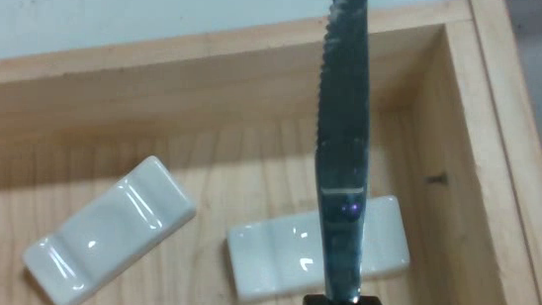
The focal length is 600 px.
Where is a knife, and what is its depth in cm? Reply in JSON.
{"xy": [342, 134], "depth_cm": 16.2}
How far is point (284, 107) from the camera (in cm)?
39.8
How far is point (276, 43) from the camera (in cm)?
33.9
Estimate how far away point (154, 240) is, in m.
0.39
